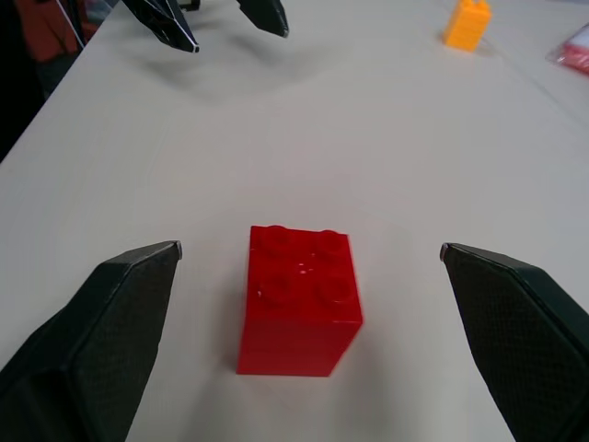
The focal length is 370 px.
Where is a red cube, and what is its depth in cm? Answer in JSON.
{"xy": [304, 312], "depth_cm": 9.7}
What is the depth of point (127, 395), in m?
0.066
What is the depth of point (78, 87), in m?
0.215
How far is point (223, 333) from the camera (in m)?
0.127
